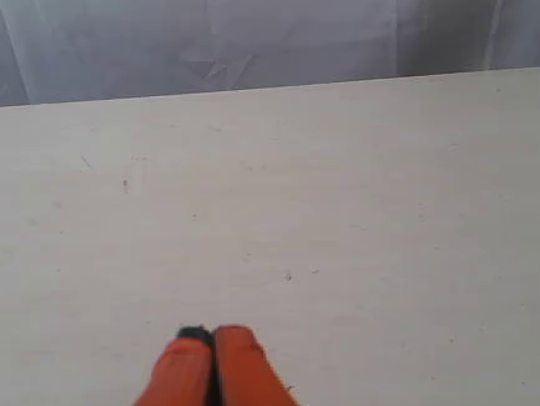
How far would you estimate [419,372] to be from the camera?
33.7cm

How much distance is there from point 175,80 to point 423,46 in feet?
0.955

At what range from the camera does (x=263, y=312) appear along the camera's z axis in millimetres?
377

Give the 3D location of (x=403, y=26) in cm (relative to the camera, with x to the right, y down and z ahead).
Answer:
(14.9, -19.8, 71.1)

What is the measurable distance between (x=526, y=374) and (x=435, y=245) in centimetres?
11.1

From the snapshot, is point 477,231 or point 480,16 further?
point 480,16

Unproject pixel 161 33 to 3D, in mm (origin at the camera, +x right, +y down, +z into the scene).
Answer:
(-127, -198, 712)

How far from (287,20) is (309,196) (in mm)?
303

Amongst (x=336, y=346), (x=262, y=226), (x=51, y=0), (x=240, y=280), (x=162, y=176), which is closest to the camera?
(x=336, y=346)

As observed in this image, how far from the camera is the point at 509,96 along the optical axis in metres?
0.605

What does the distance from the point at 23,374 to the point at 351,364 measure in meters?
0.185

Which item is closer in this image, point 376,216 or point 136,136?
point 376,216

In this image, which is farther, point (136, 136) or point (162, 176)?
point (136, 136)

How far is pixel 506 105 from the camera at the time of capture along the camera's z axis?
1.939 ft

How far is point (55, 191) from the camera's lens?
1.651ft

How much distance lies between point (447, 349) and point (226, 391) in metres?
0.284

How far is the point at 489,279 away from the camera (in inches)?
15.61

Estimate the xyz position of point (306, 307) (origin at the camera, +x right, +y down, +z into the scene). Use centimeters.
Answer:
(2.2, 6.4, 38.0)

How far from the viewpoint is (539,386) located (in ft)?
1.076

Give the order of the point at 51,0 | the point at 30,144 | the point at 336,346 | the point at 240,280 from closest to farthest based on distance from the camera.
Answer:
the point at 336,346 < the point at 240,280 < the point at 30,144 < the point at 51,0

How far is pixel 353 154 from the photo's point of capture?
53.3 centimetres

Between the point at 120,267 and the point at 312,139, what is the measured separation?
0.733 ft

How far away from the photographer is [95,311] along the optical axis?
1.254 feet
